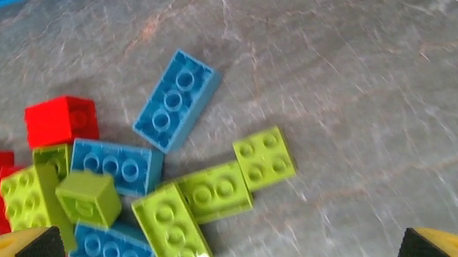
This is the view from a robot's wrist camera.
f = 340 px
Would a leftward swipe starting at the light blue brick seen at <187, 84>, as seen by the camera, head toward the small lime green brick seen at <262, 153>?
no
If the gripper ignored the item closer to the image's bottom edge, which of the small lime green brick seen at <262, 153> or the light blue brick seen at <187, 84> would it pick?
the light blue brick
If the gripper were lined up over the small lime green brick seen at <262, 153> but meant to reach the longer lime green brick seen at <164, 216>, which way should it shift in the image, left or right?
left
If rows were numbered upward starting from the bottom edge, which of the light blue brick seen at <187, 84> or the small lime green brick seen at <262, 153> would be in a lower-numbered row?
the small lime green brick
